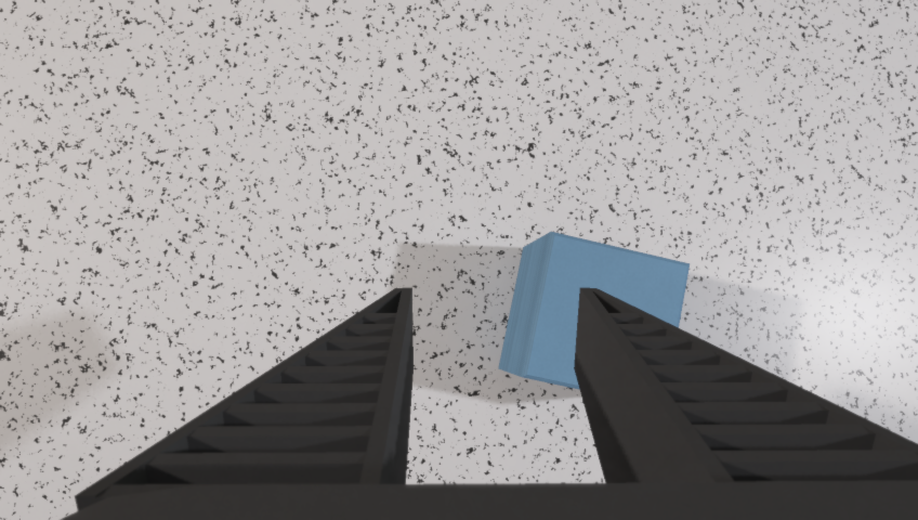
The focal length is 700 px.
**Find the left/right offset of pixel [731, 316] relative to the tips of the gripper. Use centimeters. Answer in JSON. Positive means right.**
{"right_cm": 9.6}

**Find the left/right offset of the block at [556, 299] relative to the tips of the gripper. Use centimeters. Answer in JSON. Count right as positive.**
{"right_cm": 2.3}

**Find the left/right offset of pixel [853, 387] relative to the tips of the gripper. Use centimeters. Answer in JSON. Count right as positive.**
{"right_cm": 14.2}

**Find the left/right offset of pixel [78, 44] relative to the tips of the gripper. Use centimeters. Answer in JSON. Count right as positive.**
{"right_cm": -13.7}

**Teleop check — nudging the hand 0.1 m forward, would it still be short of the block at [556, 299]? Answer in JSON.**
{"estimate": false}

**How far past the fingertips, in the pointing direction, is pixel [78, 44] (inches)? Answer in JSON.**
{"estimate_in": 5.1}

